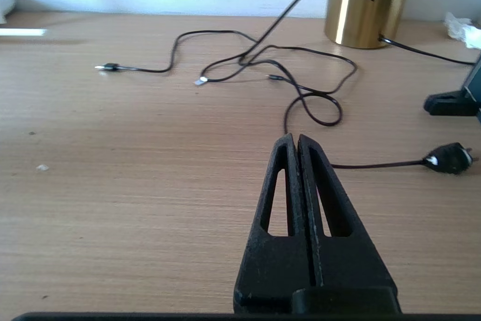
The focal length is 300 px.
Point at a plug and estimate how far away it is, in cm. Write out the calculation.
Position in the image: (450, 159)
Edge pixels: (444, 145), (452, 173)
Size in the image = √((452 - 444)² + (173 - 145)²) = 29 px
Actual size ≈ 3.1 cm
Depth = focal length · actual size / size in the image = 300 · 3.1 / 29 = 32.1 cm
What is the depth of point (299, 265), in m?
0.069
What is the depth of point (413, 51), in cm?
47.3
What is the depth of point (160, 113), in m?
0.367
